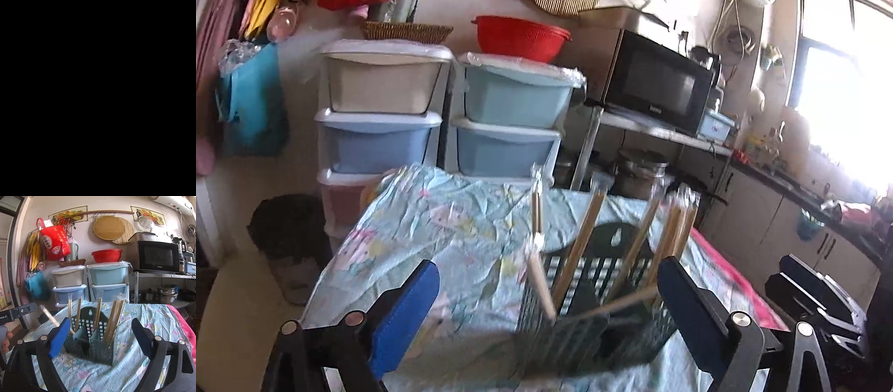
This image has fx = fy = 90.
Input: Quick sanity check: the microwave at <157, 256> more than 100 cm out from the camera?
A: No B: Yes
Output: A: No
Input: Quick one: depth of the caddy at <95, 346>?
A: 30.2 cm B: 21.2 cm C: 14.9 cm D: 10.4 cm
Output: B: 21.2 cm
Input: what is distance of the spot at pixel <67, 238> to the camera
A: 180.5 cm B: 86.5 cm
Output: B: 86.5 cm
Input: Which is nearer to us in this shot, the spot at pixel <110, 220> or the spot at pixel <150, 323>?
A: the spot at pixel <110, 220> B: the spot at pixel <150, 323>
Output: B: the spot at pixel <150, 323>
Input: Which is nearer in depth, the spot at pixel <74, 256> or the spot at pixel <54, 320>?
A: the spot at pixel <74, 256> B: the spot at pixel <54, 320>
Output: B: the spot at pixel <54, 320>
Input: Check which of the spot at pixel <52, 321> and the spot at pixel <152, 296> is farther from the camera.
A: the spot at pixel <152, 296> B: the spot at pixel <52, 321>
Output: A: the spot at pixel <152, 296>
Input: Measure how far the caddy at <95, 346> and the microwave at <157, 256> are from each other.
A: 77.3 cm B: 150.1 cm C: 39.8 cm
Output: A: 77.3 cm
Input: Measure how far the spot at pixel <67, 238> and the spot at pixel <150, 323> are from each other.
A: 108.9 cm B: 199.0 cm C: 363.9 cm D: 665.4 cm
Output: A: 108.9 cm
